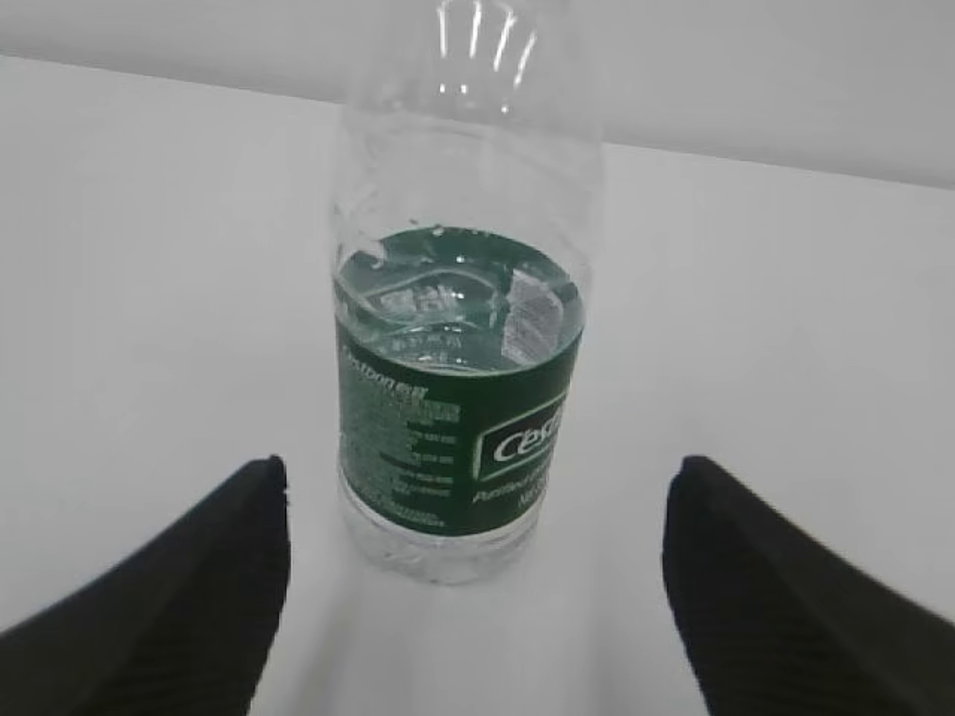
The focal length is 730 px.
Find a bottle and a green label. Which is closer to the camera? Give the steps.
Bottle: at (469, 190), depth ≈ 38.4 cm
Green label: at (445, 451), depth ≈ 16.5 cm
Comparison: 16.5 < 38.4
Answer: green label
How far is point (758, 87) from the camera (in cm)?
43.8
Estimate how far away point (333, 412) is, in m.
0.254
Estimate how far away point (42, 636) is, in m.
0.070
